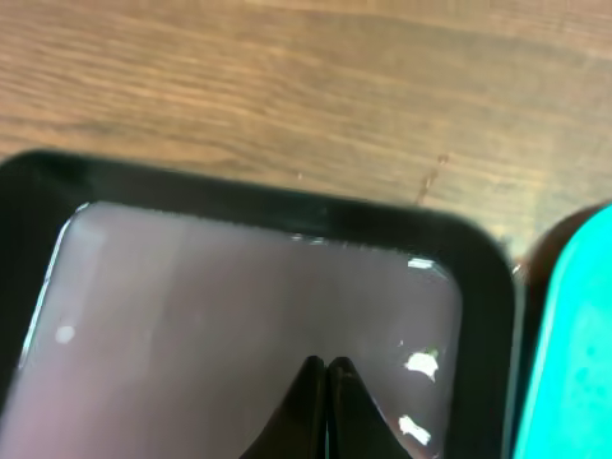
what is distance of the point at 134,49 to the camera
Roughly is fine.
Close to 21 centimetres.
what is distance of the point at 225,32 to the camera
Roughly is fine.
Close to 20 centimetres.
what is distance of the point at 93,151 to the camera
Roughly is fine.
Close to 20 centimetres.
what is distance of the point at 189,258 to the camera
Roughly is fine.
Close to 18 centimetres.
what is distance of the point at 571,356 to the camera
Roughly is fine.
Close to 15 centimetres.
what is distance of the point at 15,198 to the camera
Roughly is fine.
Close to 17 centimetres.
